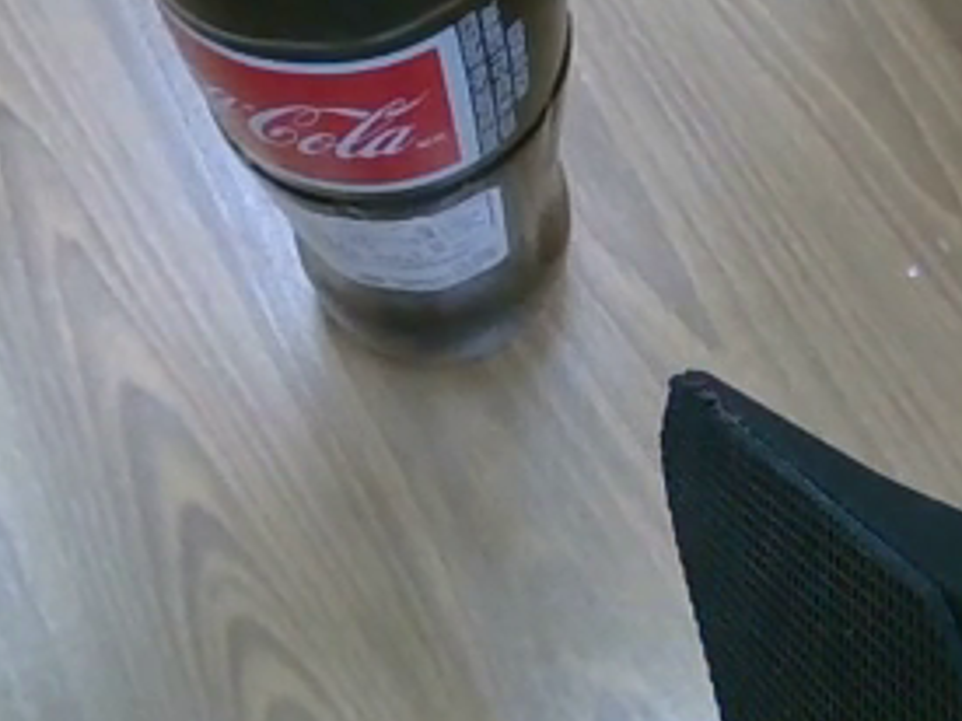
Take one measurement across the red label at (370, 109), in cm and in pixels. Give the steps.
Physical size ≈ 3.9 cm
Edge pixels: (216, 105), (475, 112)
Apparent size = sqrt((475 - 216)^2 + (112 - 105)^2) = 259 px
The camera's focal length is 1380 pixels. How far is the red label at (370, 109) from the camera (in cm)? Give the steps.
Depth = focal length * physical size / apparent size = 1380 * 3.9 / 259 = 20.8 cm
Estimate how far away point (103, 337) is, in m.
0.359
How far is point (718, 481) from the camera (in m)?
0.128
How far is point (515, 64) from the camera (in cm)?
20.4
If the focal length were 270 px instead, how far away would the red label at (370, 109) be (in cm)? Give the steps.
Depth = focal length * physical size / apparent size = 270 * 3.9 / 259 = 4.1 cm
